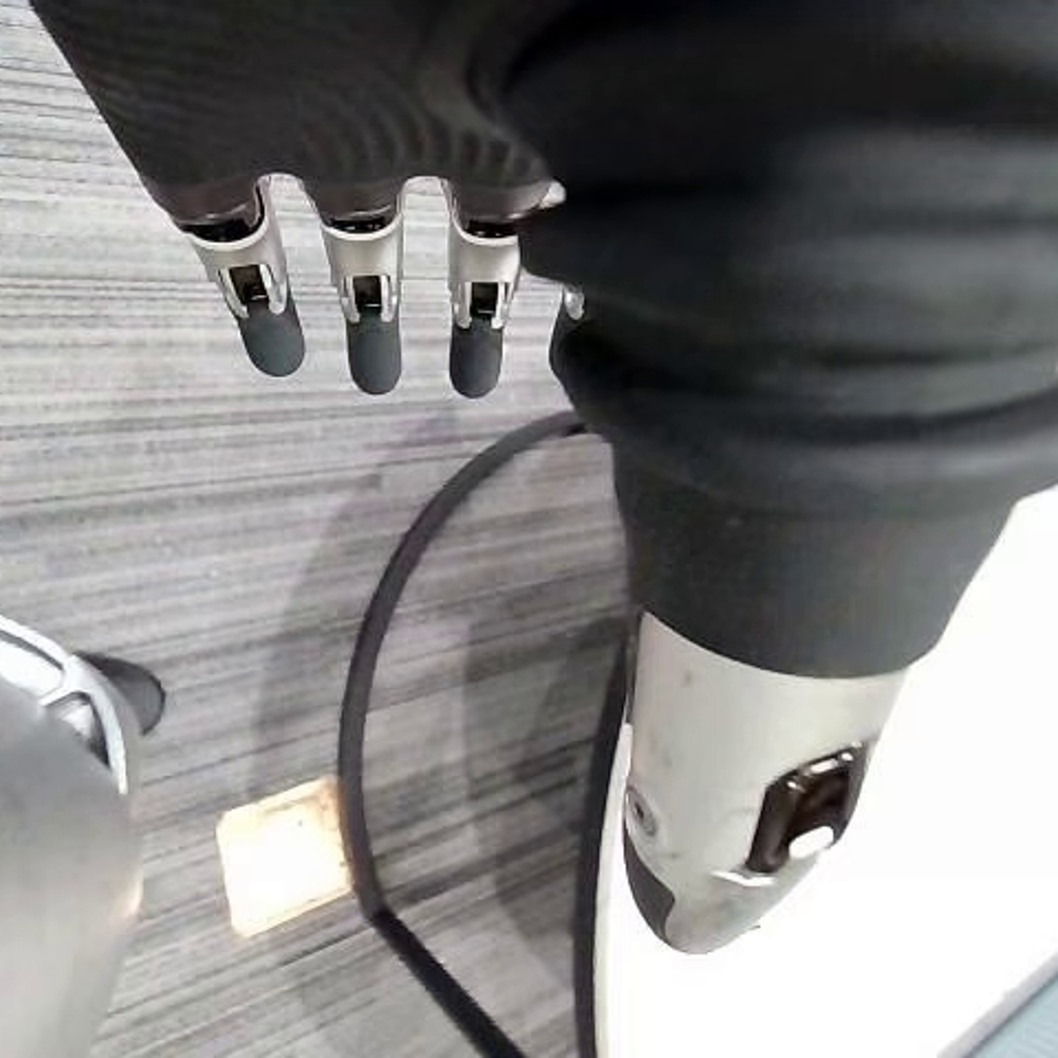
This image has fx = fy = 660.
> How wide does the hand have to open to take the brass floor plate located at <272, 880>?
9.9 cm.
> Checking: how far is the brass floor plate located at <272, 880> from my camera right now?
56.0 cm.
